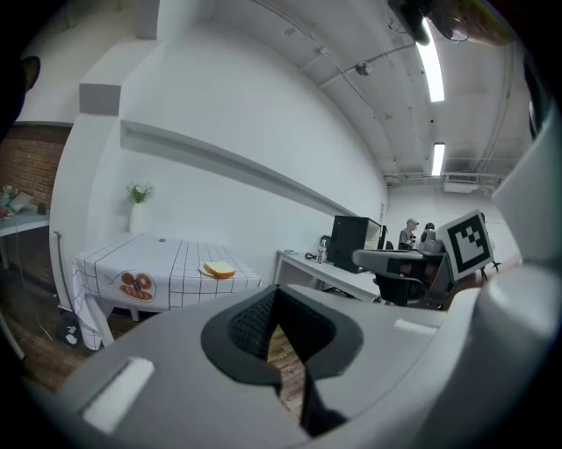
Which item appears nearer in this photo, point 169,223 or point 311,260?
point 169,223

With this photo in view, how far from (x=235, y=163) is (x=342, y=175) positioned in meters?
1.436

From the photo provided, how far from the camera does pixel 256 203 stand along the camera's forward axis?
1.147 metres

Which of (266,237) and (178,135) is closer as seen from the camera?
(178,135)

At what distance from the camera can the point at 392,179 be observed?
10.081ft

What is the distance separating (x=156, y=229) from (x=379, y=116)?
3340 millimetres

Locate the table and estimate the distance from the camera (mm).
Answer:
[167,262], 479 mm

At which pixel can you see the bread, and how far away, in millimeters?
[219, 270], 522 millimeters

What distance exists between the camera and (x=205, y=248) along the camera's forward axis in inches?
33.89

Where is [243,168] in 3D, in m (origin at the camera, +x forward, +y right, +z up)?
(1.041, -0.284, 0.444)

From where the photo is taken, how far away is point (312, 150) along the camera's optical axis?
1316mm

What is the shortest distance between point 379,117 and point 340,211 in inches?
74.50

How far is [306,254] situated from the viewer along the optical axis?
50.93 inches

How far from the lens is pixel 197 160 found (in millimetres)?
839

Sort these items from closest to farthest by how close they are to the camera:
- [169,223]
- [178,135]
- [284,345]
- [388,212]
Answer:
[178,135]
[169,223]
[284,345]
[388,212]

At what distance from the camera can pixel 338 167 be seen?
163.7 centimetres

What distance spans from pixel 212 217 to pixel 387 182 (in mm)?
4799

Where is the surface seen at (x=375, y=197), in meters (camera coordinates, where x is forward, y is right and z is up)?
(2.657, 2.276, 0.565)

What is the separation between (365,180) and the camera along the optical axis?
7.371 feet
